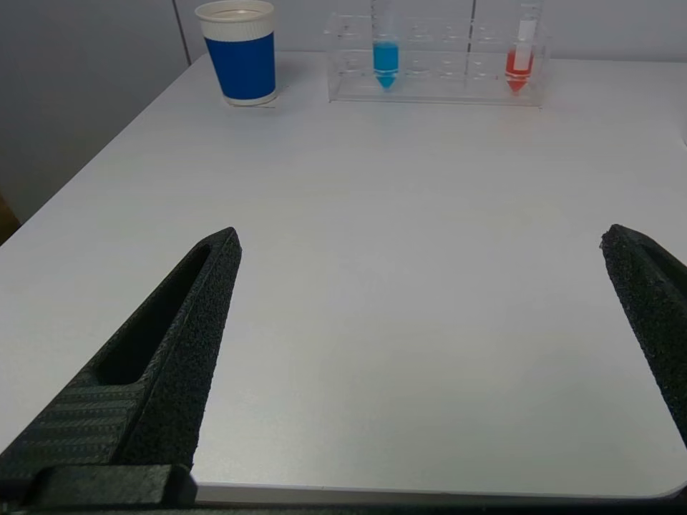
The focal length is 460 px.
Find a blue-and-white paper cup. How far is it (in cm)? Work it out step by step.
Position in the image: (240, 72)
Endpoints: (209, 53), (274, 51)
Apparent size = √((274 − 209)² + (53 − 51)²) = 65 px
Real size ≈ 6.5 cm
Depth = focal length × real size / apparent size = 460 × 6.5 / 65 = 46.0 cm
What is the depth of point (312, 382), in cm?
24.7
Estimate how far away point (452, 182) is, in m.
0.40
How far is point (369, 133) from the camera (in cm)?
46.4
